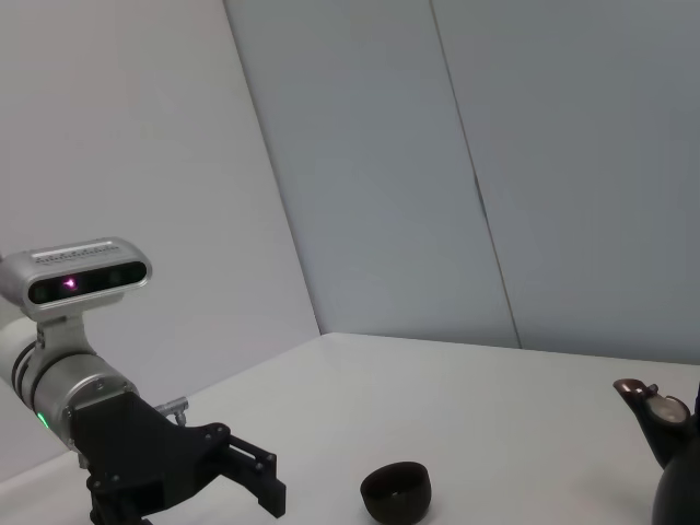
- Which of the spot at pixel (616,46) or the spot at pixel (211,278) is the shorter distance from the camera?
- the spot at pixel (616,46)
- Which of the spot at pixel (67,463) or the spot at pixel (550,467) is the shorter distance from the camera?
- the spot at pixel (550,467)
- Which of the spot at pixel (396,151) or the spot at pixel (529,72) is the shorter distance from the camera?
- the spot at pixel (529,72)
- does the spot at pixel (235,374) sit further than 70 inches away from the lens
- no
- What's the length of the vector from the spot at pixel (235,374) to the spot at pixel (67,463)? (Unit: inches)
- around 9.8 inches
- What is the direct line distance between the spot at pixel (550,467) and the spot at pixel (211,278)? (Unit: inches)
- around 22.9 inches
